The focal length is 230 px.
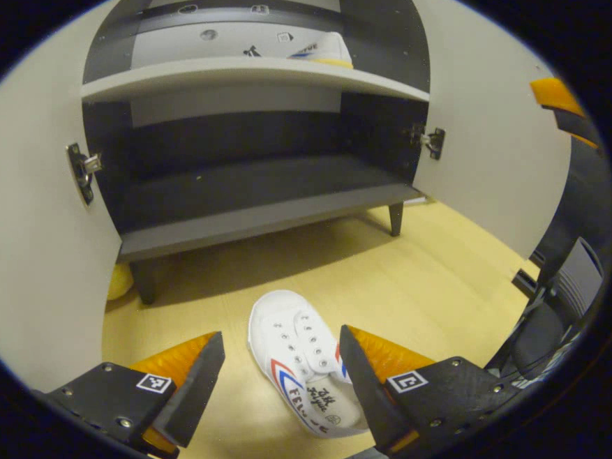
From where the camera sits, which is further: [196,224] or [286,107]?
[286,107]

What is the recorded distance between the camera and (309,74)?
198 millimetres

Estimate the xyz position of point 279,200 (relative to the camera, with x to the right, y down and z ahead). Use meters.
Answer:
(-0.034, -0.042, 0.284)

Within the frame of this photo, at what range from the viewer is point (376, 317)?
262mm

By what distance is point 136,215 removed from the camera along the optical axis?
231 millimetres

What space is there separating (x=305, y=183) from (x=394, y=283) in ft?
0.73

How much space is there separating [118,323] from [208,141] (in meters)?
0.41

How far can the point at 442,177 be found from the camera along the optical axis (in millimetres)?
318

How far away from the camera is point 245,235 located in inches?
8.89

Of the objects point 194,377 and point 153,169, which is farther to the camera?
point 153,169

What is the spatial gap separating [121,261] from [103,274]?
49 millimetres

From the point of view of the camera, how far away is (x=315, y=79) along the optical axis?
0.777 ft

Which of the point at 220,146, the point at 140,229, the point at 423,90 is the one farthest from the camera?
the point at 220,146

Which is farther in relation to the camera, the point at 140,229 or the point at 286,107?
the point at 286,107

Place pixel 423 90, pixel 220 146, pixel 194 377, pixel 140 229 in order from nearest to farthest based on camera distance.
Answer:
pixel 194 377 → pixel 140 229 → pixel 423 90 → pixel 220 146

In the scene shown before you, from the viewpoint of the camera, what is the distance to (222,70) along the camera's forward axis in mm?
145

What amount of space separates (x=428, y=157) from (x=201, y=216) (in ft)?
1.22

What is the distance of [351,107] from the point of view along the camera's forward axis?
455mm

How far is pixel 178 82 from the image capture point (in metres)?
0.17

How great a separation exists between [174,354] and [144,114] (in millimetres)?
455

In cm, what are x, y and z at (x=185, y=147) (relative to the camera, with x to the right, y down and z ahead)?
(-24.1, -19.1, 37.6)

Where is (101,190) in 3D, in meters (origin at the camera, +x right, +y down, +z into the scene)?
(-0.217, -0.047, 0.160)

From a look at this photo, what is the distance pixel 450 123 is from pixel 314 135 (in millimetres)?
333
